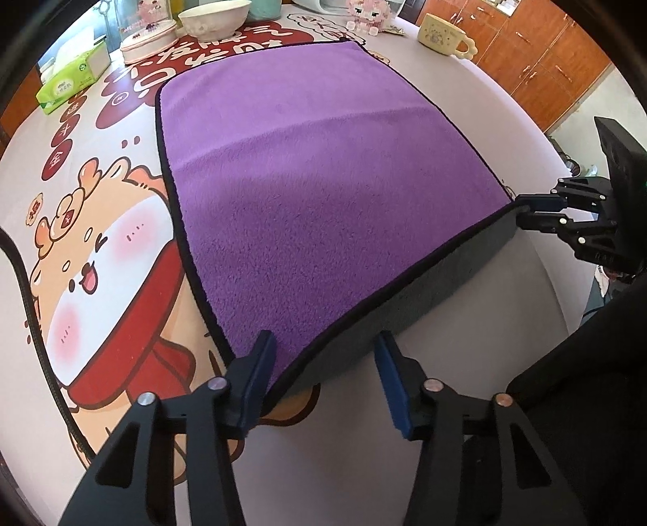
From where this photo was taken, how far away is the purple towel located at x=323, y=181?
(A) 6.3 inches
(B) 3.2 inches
A
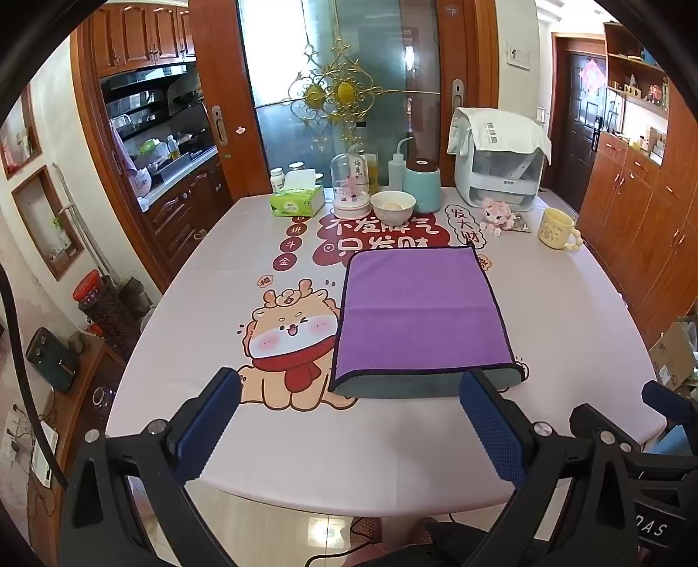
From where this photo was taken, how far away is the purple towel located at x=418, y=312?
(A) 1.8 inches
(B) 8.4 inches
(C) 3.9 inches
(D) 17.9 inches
D
